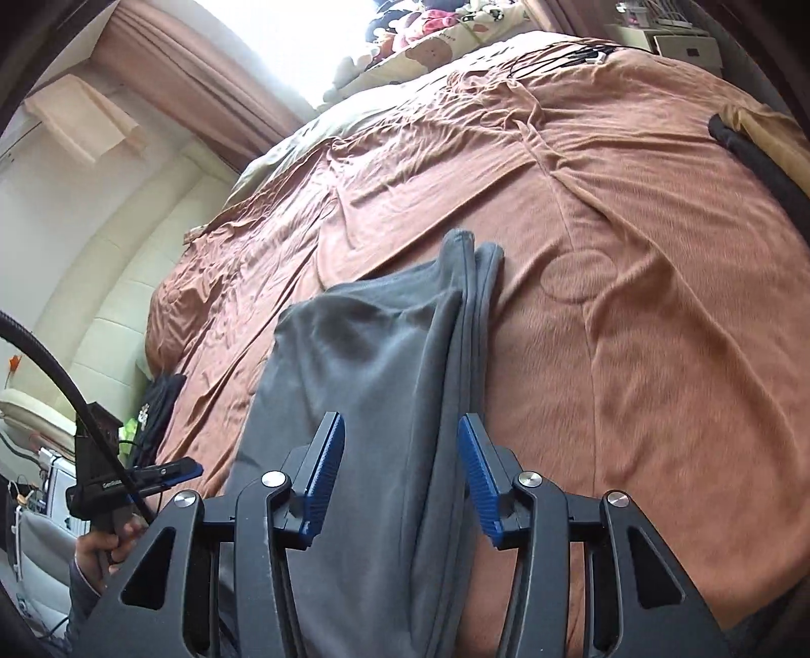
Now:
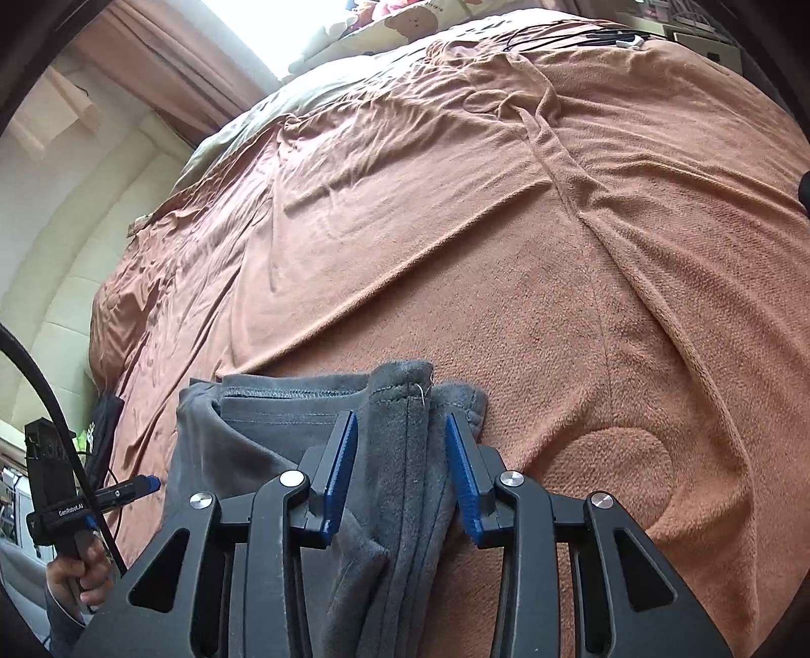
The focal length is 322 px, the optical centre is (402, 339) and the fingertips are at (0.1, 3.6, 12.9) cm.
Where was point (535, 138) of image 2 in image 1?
[526, 138]
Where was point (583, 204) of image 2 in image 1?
[553, 167]
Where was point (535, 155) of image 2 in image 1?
[526, 148]
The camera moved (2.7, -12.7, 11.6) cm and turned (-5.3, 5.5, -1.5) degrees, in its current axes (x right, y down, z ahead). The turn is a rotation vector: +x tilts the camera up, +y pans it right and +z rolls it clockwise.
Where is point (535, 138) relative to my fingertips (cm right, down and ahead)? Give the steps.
Match in image 1: (526, 138)
Lens distortion: too large to triangulate
Depth ≈ 22.0 cm
Right of the camera ≈ 11.6 cm
Down from the camera ≈ -17.5 cm
Offset = (right, down, depth) − fingertips = (11.6, -17.5, 22.0) − (0.1, 3.6, 12.9) = (11.5, -21.1, 9.1) cm
Would the fingertips close on that exact spot? no
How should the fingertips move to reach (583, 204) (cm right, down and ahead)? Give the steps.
Match in image 1: (553, 167)
Lens distortion: too large to triangulate
Depth ≈ 17.6 cm
Right of the camera ≈ 12.1 cm
Down from the camera ≈ -9.1 cm
Offset = (right, down, depth) − fingertips = (12.1, -9.1, 17.6) − (0.1, 3.6, 12.9) = (12.0, -12.7, 4.7) cm
Would the fingertips close on that exact spot? no
